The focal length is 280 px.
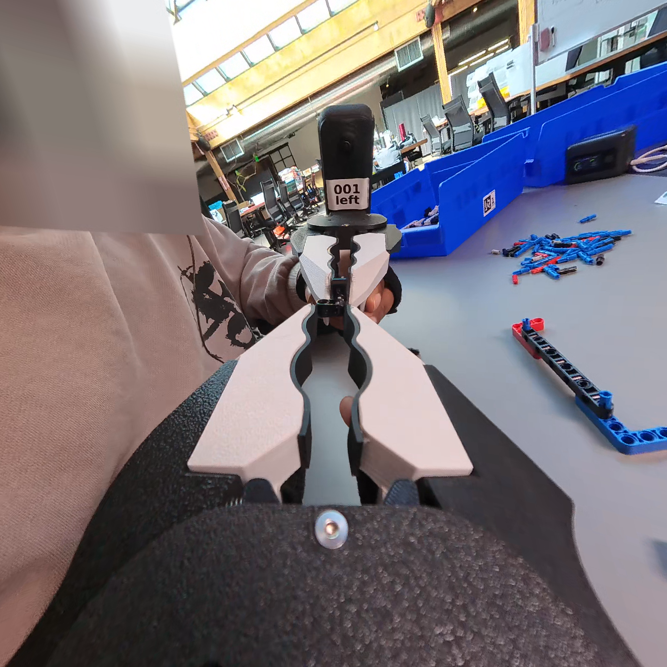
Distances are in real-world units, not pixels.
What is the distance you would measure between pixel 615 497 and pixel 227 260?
0.442m

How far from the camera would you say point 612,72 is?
2.241 meters

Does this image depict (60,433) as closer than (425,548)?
No

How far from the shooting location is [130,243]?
0.840ft

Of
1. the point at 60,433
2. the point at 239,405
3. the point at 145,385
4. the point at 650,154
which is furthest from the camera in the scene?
the point at 650,154

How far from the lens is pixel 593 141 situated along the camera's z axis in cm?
42.4

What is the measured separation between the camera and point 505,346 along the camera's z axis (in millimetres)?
233

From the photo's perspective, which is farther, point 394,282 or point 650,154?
point 650,154

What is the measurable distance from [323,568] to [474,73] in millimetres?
6054

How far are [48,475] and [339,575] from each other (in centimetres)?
19.8

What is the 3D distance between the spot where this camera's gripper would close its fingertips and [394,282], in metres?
0.092

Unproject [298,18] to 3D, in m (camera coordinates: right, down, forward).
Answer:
(-0.622, -5.613, 4.988)

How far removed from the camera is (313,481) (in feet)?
0.645

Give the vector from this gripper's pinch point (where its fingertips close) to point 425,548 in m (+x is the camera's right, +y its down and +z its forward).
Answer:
(0.015, 0.051, -0.105)

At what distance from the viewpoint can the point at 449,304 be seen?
31.6 centimetres

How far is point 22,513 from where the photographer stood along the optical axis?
0.143m

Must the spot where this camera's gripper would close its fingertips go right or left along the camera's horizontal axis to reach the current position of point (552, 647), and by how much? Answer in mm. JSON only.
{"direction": "right", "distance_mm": 30}

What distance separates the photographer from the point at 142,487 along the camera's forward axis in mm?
59

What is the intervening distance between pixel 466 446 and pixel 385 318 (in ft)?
0.928

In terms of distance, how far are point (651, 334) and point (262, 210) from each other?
5331mm

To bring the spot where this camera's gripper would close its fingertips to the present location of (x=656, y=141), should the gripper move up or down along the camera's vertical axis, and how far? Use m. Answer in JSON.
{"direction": "up", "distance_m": 0.312}

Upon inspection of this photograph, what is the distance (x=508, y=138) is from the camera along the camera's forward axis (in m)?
0.506

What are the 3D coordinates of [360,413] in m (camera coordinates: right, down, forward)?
(0.007, 0.022, 0.076)

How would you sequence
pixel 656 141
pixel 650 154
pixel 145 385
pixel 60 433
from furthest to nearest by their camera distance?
pixel 656 141 → pixel 650 154 → pixel 145 385 → pixel 60 433

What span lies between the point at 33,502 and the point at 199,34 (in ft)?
20.128

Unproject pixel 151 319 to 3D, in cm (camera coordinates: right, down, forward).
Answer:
(-16.2, -1.3, 24.8)

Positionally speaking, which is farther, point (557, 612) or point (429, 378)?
point (429, 378)
